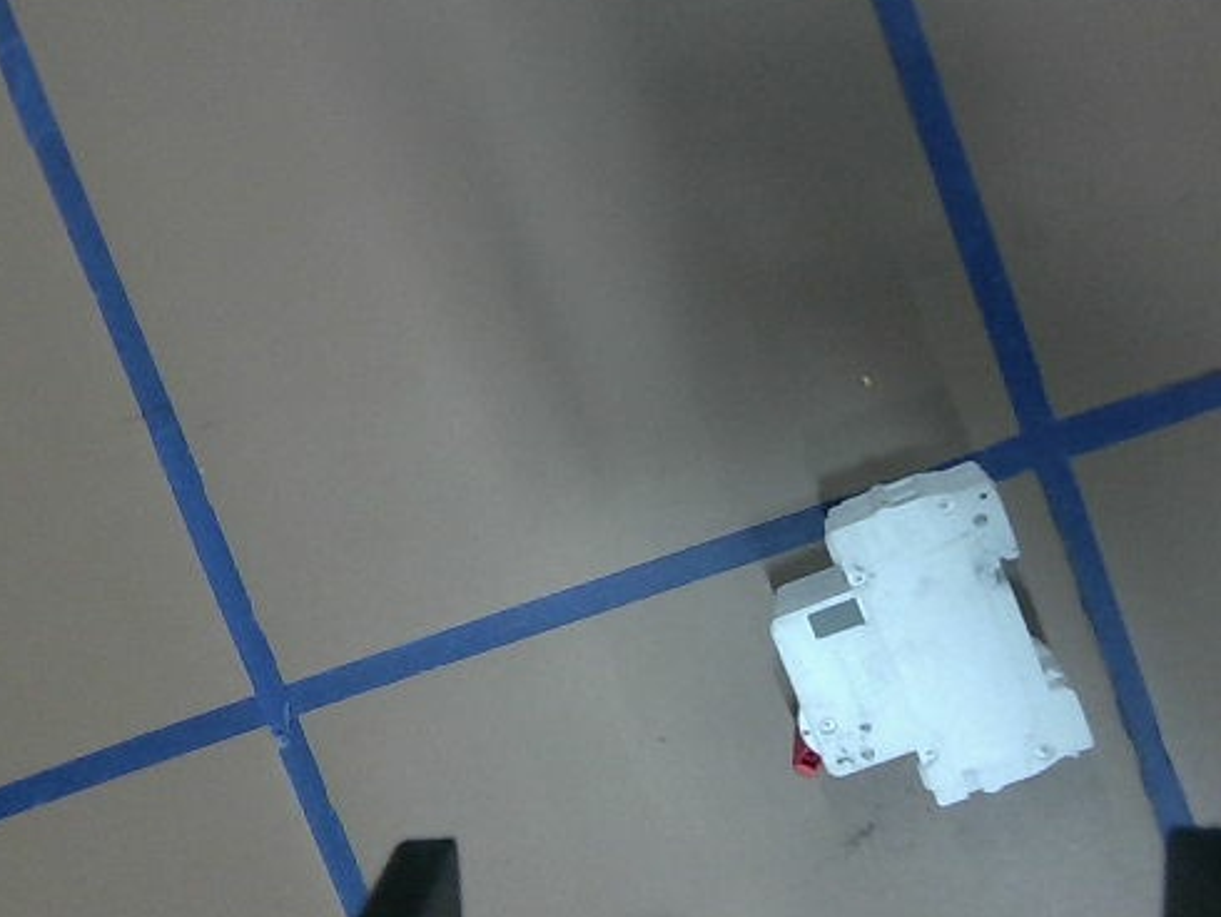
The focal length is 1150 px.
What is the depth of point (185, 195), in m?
0.331
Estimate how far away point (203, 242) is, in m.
0.332
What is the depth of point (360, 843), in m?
0.348
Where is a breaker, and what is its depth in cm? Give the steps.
Location: (930, 641)
Endpoints: (792, 696), (1017, 608)
Apparent size = sqrt((1017 - 792)^2 + (696 - 608)^2) = 242 px
Actual size: about 6.1 cm
Distance = focal length * actual size / apparent size = 1150 * 6.1 / 242 = 29.0 cm
